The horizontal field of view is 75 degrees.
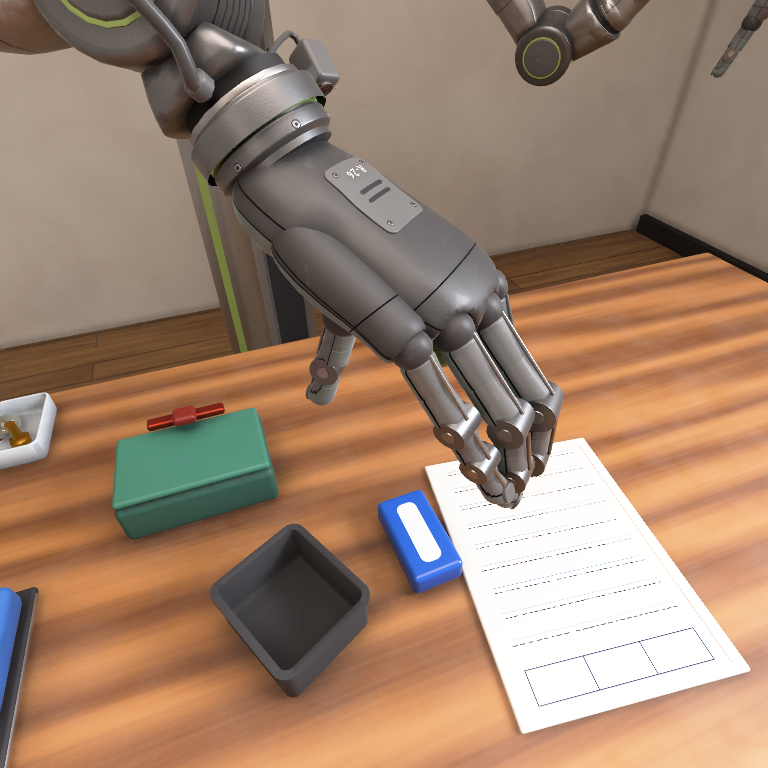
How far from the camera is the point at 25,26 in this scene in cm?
20.5

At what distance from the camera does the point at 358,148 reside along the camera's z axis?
1976 mm

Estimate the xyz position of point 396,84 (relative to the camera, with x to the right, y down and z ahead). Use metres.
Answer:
(0.047, -1.135, 1.882)

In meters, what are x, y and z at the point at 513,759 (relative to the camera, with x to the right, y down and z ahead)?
(0.085, 0.247, 0.327)

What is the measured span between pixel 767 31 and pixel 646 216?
0.86 meters

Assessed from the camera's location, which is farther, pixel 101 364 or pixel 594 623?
pixel 101 364

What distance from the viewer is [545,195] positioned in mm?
2415

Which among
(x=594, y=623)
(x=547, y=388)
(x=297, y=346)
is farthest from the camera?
(x=297, y=346)

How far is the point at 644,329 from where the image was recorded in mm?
703

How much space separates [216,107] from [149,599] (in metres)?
0.38

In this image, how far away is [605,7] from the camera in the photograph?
2.728 ft

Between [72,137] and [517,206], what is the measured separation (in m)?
1.84

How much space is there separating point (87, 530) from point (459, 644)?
1.157ft

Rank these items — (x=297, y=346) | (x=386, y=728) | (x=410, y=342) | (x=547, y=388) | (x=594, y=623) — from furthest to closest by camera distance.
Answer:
(x=297, y=346), (x=594, y=623), (x=386, y=728), (x=547, y=388), (x=410, y=342)

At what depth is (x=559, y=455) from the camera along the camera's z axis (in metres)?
0.52

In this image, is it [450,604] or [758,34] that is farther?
[758,34]

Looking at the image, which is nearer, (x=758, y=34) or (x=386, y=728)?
(x=386, y=728)

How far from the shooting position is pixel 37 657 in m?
0.38

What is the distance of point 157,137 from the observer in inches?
67.77

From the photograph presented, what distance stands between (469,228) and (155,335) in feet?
4.89

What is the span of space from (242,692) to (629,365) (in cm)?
56.2

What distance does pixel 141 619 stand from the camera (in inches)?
15.81

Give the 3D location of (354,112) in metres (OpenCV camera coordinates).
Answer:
(-0.112, -1.034, 1.891)
